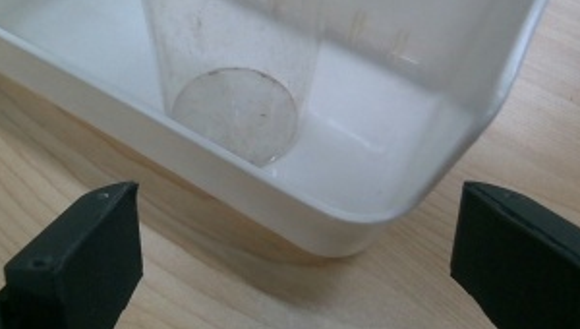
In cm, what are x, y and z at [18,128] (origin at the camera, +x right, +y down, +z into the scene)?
(-13.0, -1.7, 19.2)

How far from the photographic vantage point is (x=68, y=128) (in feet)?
0.64

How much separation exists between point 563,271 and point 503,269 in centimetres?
1.3

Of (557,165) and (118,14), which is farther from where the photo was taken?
(118,14)

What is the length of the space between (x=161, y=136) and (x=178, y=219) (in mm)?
43

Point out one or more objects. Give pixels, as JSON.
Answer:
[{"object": "white tray", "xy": [393, 200]}, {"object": "clear jar", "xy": [240, 91]}]

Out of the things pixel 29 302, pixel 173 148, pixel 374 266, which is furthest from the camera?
pixel 374 266

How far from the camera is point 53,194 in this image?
176mm

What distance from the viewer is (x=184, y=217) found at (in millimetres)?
177

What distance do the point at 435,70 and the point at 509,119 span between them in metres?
0.05

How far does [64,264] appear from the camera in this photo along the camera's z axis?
0.06 meters

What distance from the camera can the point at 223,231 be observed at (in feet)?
0.57

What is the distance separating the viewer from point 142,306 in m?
0.15

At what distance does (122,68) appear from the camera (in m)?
0.21

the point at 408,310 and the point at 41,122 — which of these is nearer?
the point at 408,310

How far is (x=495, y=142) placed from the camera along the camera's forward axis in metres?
0.22

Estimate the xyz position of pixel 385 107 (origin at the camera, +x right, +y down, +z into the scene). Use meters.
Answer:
(0.048, -0.029, 0.219)

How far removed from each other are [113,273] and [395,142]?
0.521 feet
